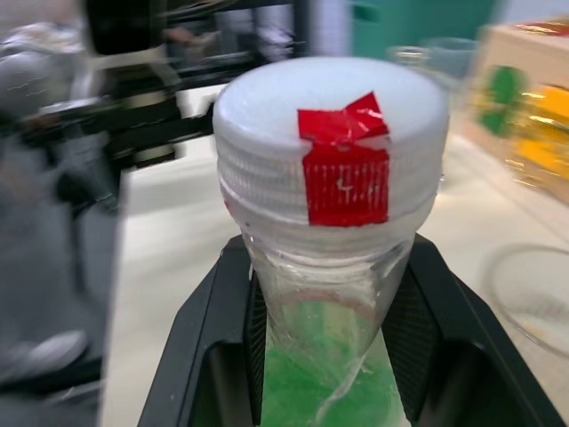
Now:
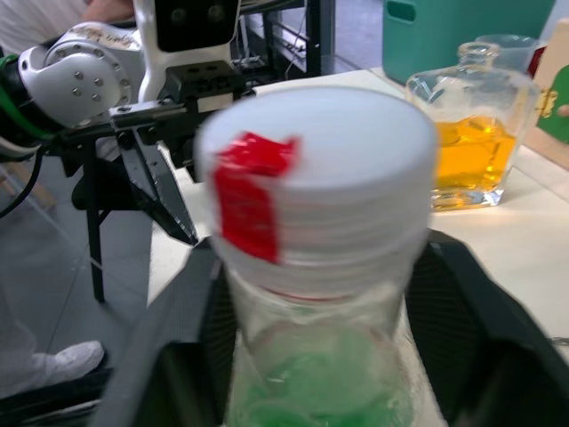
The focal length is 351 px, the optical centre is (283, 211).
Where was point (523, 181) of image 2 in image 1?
[461, 171]
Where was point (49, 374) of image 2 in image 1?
[28, 367]
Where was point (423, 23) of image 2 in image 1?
[386, 24]
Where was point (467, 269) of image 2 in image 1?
on the gripper
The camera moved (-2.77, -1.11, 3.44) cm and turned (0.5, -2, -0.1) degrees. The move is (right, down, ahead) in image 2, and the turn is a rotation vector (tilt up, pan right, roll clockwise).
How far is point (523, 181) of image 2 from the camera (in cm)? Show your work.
Same point in image 1: (461, 171)
Lens distortion: small
Corrected for the turn = (461, 171) rotated by (-0.5, 2, 0.1) degrees = (477, 174)
Shift in x = 477 − 523 = -46 px
Pixels from centre = 477 − 283 = 194 px
Depth = (focal length × move right − pixels from centre × move ahead) / shift = (351 × (-2.77) − 194 × 3.44) / (-46) = (-972.27 − 667.36) / (-46) = -1639.63 / (-46) = 35.6 cm
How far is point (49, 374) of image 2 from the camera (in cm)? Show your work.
Same point in image 1: (28, 367)
Lens distortion: small
Corrected for the turn = (28, 367) rotated by (-0.5, 2, 0.1) degrees = (45, 366)
Shift in y = 366 − 374 = -8 px, too small to triangulate
Estimated depth ≈ 91.3 cm
